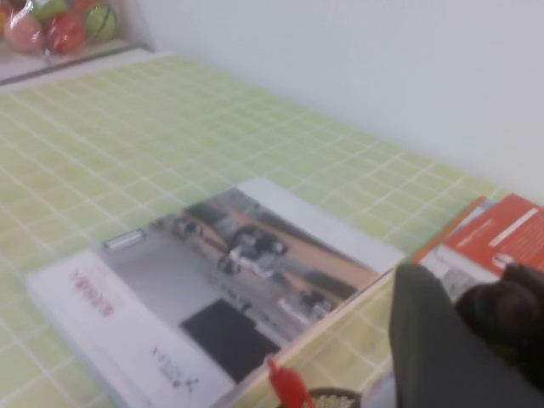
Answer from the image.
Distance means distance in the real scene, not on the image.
The point at 494,276 lies at a distance from the point at 498,337 of about 12 mm.
The point at 420,59 lies at a distance from the point at 413,216 of about 245 mm.
The point at 331,382 lies at a distance from the point at 210,63 of about 833 mm.
The range from the camera to the point at 252,344 is 419 mm.
The range from the camera to the point at 210,63 is 1104 mm.
Of the point at 420,59 and the point at 498,337, the one in front from the camera's view is the point at 498,337.
The scene depth at the point at 331,382 is 430 mm.
The point at 494,276 and the point at 413,216 differ in depth, and the closer of them is the point at 494,276.
